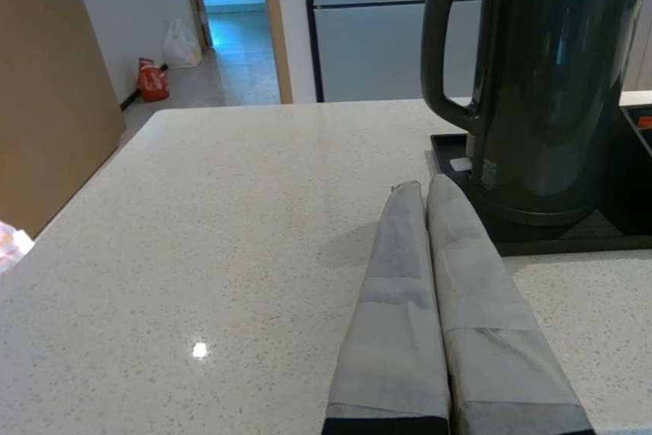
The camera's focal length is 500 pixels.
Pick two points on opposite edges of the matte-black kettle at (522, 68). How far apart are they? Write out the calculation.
Physical size: about 18.4 cm
Endpoints: (421, 45), (621, 91)
Size in pixels = sqrt((621 - 421)^2 + (91 - 45)^2) = 205 px
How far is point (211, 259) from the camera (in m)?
0.480
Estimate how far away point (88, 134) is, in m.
2.597
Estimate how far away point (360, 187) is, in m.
0.583
